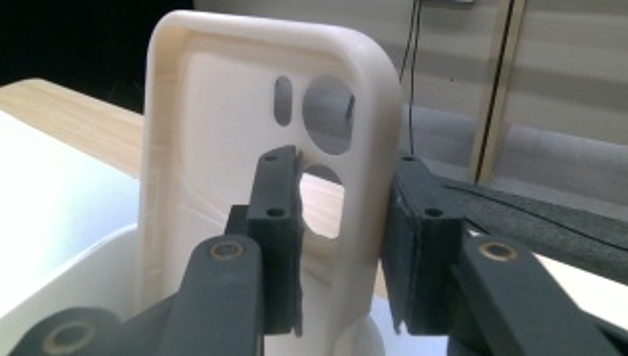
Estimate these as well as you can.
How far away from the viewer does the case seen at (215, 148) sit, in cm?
Approx. 11.1 cm
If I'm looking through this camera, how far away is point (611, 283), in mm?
Approx. 263 mm
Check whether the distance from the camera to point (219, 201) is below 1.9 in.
No
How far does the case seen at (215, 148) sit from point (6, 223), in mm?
Approx. 267 mm
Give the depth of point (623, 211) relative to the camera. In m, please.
Approx. 1.294 m
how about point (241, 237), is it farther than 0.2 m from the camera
No
